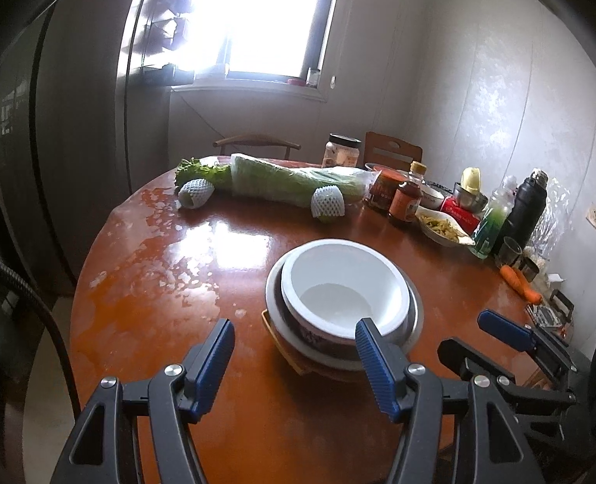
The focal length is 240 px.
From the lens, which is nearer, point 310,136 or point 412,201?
point 412,201

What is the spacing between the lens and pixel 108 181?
649 millimetres

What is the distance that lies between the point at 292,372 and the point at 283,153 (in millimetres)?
1340

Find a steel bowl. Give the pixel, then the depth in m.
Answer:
(414,319), 0.186 m

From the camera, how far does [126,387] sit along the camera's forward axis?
5.9cm

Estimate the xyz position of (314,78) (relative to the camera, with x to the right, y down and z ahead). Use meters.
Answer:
(0.101, -0.998, 1.202)

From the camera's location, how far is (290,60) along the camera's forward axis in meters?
1.167

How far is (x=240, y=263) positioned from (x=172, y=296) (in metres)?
0.104

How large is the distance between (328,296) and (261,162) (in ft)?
1.022

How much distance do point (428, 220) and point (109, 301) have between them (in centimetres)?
65.1

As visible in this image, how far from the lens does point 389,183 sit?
0.515 m

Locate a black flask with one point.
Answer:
(528,206)

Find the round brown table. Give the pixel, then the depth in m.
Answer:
[164,300], 0.237 m

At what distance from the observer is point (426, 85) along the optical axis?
115.4cm

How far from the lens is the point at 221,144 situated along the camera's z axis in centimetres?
113.9

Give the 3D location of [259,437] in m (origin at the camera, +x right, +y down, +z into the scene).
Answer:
(-0.032, 0.156, 0.142)

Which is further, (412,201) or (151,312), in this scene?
(412,201)

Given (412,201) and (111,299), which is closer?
(111,299)

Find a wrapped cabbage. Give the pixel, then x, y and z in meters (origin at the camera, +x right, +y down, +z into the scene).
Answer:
[296,179], at (-0.004, -0.119, 0.443)

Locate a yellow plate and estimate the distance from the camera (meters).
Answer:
(296,364), 0.180 meters

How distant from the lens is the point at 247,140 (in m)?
1.240

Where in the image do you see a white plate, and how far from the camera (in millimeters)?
(274,300), 186 millimeters

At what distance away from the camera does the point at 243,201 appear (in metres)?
0.467
